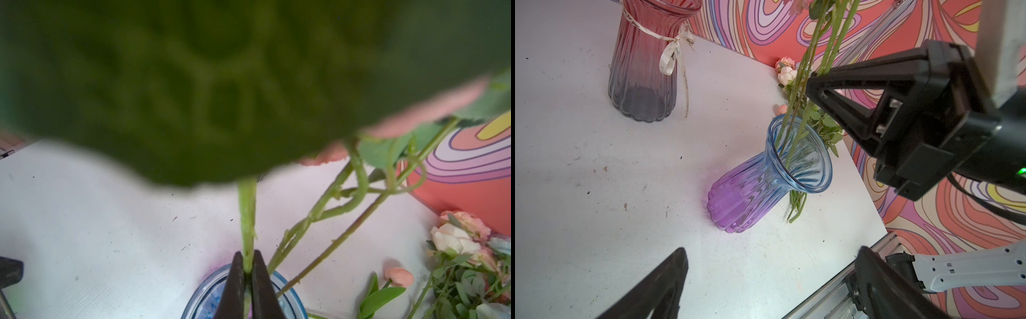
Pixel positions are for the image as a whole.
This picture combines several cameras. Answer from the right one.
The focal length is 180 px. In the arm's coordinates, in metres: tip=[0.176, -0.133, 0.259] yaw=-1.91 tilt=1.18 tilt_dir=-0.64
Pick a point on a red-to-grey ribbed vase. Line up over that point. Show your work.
Red-to-grey ribbed vase: at (644, 60)
Spot straight below the gripper: (669, 282)
Error right in the picture ≈ -0.128 m
Error up in the picture ≈ 0.238 m
Picture right, in the arm's axes = (cos(yaw), sin(yaw)) = (cos(-1.91), sin(-1.91)) = (-0.333, -0.943)
Picture up, in the arm's axes = (-sin(yaw), cos(yaw)) = (0.943, -0.333)
Move = error right × picture right + error up × picture up = -0.128 × (-0.333, -0.943) + 0.238 × (0.943, -0.333) = (0.267, 0.041) m
Target = tip + move = (0.176, -0.133) + (0.267, 0.041) = (0.443, -0.092) m
Length of the move = √(0.267² + 0.041²) = 0.270 m
Already lined up (within 0.02 m)? 0.270 ≥ 0.02, so no
